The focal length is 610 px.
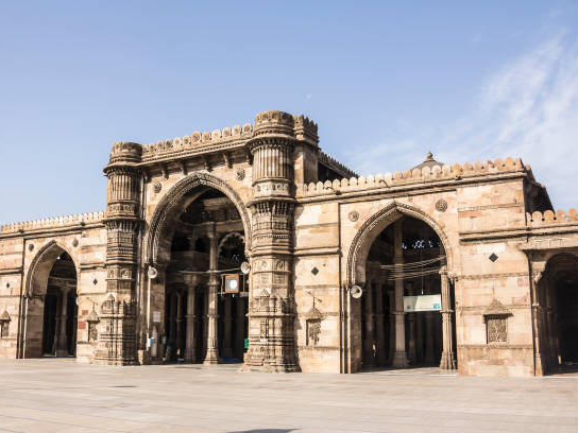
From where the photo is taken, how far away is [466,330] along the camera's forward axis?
74.0 ft

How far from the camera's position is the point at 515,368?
2156 centimetres

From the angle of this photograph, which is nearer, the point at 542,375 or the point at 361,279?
the point at 542,375

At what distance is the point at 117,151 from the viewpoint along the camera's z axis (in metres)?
31.3

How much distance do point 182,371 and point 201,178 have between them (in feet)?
30.8

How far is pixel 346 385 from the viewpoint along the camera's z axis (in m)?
18.8

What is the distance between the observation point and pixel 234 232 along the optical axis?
109 ft

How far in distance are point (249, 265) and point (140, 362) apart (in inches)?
299

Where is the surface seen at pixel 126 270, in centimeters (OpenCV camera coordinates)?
(-810, 268, 3052)

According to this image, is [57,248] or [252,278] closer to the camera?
[252,278]

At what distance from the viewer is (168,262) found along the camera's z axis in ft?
105

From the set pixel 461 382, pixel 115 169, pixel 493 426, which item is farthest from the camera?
pixel 115 169

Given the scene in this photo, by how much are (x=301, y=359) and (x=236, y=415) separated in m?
13.6

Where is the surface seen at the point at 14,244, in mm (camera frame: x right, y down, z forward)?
(-16866, 1728, 37365)

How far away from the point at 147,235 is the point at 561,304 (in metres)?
22.0

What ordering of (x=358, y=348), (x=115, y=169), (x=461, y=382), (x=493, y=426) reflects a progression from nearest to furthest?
(x=493, y=426), (x=461, y=382), (x=358, y=348), (x=115, y=169)

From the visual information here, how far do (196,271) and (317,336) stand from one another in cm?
1095

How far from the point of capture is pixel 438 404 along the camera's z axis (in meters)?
13.7

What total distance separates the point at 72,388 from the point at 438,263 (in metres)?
19.6

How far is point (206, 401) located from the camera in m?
14.5

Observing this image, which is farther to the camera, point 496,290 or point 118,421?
point 496,290

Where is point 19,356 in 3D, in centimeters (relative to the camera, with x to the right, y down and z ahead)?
(-1573, 816, 3554)

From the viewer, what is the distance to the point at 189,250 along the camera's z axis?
3420 centimetres
